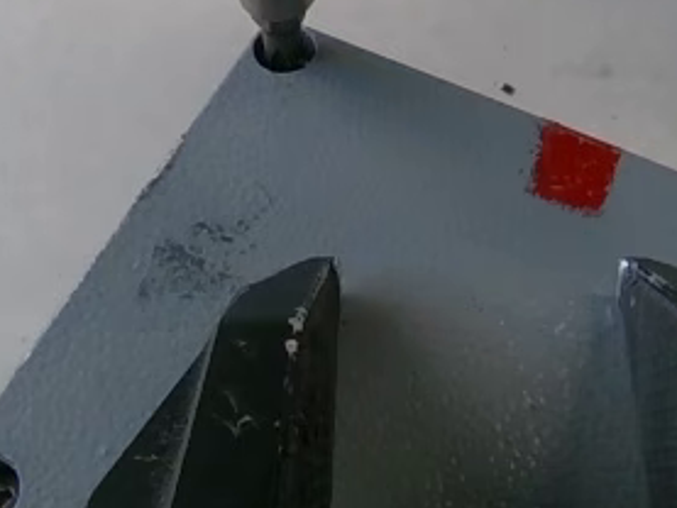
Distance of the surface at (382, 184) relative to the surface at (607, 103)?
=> Around 8.7 cm
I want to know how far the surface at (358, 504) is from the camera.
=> Around 9.7 cm
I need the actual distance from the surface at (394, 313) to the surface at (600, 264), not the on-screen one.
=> Around 2.4 cm
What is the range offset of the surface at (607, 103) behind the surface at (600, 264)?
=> Around 7.5 cm
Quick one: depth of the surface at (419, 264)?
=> Around 10.9 cm
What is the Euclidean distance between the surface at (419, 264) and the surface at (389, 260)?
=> Around 0.3 cm
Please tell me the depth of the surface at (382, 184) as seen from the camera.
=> Around 11.5 cm
